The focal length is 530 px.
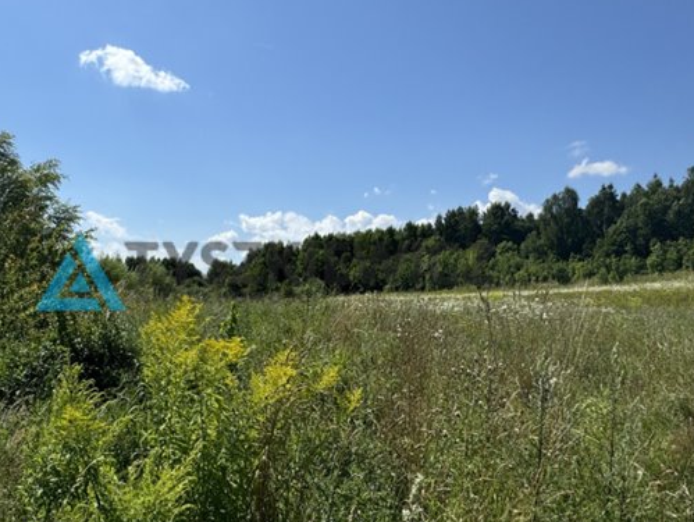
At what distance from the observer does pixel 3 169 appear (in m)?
10.1

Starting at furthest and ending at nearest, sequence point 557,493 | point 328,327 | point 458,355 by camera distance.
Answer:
point 328,327 > point 458,355 > point 557,493

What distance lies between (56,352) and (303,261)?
16.2 meters

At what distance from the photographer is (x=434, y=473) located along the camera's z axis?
8.29 feet

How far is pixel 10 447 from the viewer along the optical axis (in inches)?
127

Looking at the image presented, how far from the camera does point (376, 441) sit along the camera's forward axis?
2974 millimetres

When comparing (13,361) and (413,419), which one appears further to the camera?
(13,361)

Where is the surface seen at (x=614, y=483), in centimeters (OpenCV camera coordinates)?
(104, 91, 233)

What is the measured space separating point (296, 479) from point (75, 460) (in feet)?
3.19

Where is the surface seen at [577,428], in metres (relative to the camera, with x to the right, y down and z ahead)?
(1.23, 0.95, 3.18)

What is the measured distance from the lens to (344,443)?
2480 millimetres

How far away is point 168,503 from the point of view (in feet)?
5.98

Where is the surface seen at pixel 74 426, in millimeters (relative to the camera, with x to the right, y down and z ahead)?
(-1098, 667, 1931)

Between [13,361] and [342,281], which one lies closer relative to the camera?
[13,361]

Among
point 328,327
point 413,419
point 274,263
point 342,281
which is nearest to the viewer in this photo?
point 413,419

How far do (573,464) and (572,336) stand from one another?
290cm

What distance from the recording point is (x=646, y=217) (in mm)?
52777

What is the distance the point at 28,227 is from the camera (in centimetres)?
878

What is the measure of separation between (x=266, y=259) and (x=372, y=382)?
15209 millimetres

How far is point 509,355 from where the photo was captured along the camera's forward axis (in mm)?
4775

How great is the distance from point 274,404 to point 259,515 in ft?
1.56

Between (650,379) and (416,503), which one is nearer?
(416,503)

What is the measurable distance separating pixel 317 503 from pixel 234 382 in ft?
2.27
